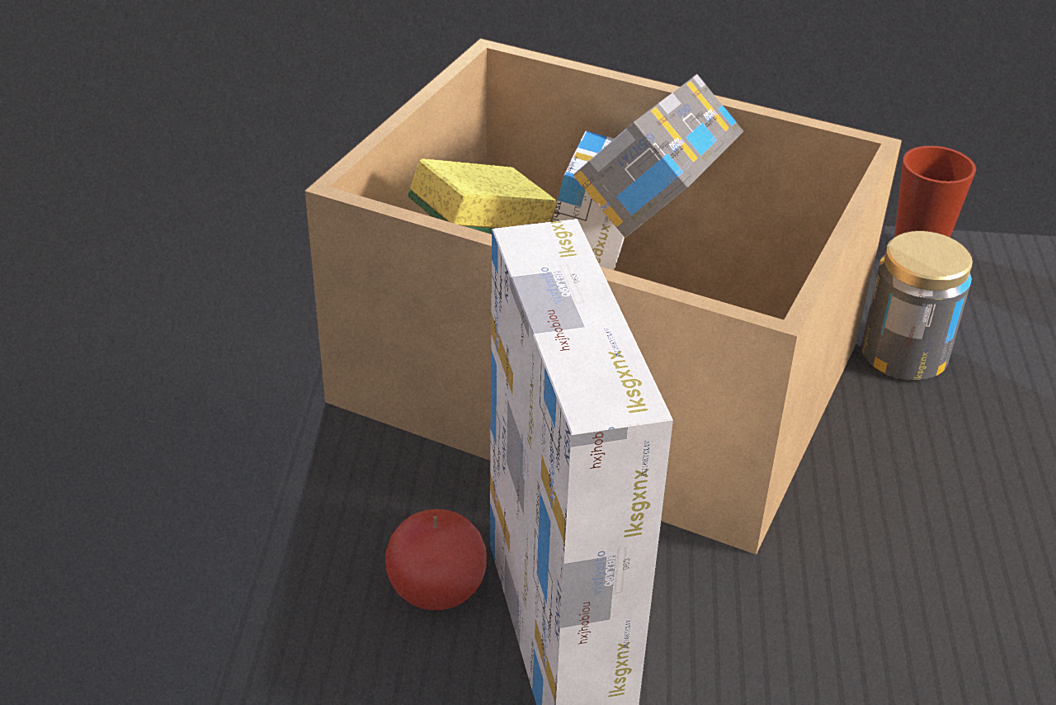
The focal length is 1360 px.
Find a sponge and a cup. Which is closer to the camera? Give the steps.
Sponge: at (479, 195), depth ≈ 107.7 cm
Cup: at (931, 196), depth ≈ 131.4 cm
Depths: 107.7 < 131.4
Answer: sponge
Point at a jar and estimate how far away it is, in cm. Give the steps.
Pixel: (916, 305)
Opposite edges: (899, 378), (935, 233)
Size in pixels = √((935 - 899)² + (378 - 233)²) = 149 px
True size ≈ 13.4 cm
Distance from the camera = focal length × true size / size in pixels = 1360 × 13.4 / 149 = 122.3 cm
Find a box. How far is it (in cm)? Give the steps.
Pixel: (658, 155)
Opposite edges: (633, 122), (686, 187)
Size in pixels = √((686 - 633)² + (187 - 122)²) = 84 px
True size ≈ 6.4 cm
Distance from the camera = focal length × true size / size in pixels = 1360 × 6.4 / 84 = 103.6 cm
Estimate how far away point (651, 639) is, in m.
1.004
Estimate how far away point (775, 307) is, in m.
1.284
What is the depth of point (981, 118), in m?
2.913
